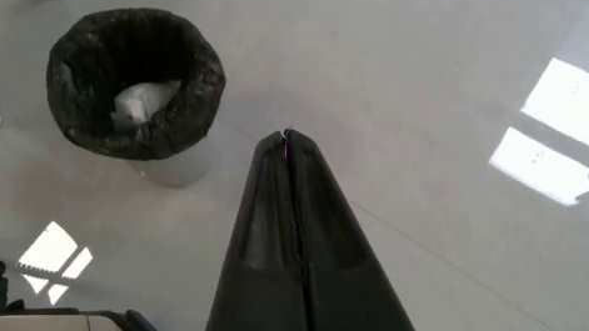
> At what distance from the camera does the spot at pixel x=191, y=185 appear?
Around 75.4 cm.
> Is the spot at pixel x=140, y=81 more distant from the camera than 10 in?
Yes
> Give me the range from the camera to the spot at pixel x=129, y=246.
71.7 cm from the camera.
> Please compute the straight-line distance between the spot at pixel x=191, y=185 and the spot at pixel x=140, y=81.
Around 21.1 cm.
